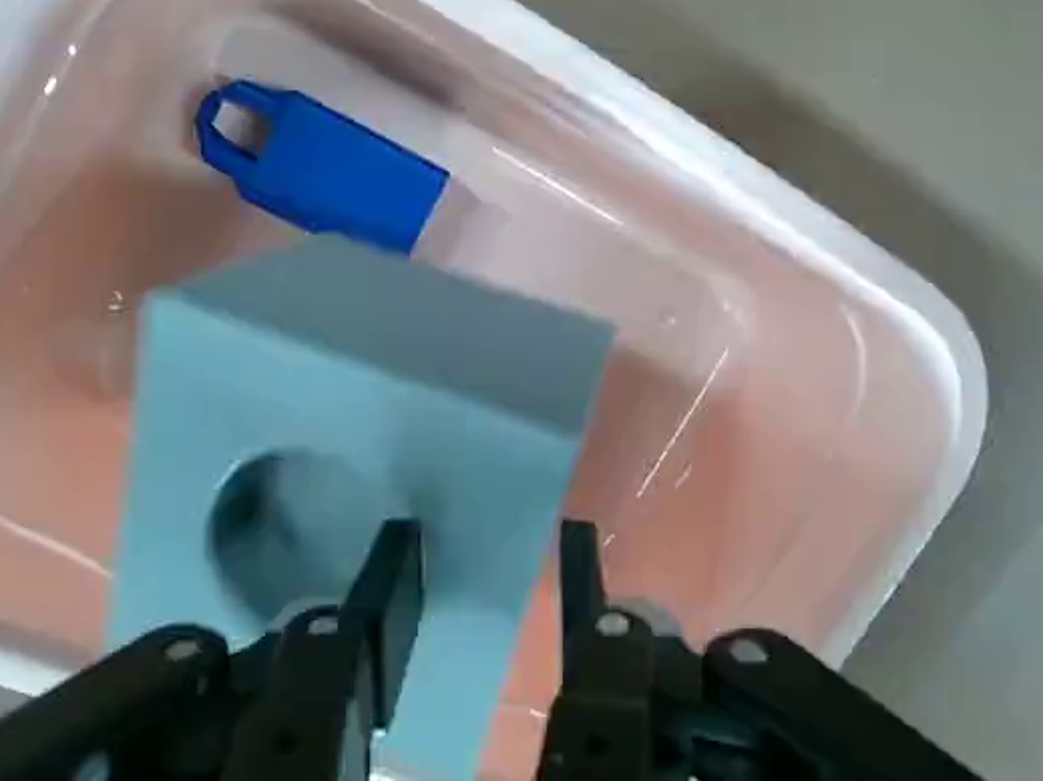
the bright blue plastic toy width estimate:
4.9 cm.
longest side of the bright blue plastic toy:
10.2 cm.
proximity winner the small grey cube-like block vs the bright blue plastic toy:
The small grey cube-like block.
